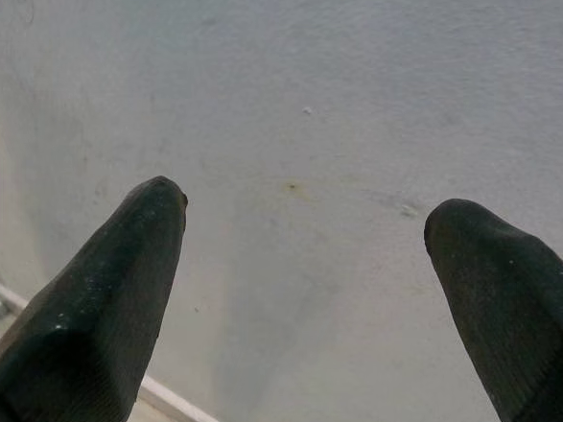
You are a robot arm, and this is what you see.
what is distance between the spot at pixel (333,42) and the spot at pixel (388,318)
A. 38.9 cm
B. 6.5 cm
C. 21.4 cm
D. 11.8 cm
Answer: C
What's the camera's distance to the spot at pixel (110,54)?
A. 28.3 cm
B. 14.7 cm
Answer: A
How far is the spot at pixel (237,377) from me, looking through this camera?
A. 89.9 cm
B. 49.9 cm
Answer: B
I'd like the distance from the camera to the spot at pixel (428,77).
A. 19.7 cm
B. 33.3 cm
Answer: A
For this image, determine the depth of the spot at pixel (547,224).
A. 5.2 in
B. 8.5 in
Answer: B
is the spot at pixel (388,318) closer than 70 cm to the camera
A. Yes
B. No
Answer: A
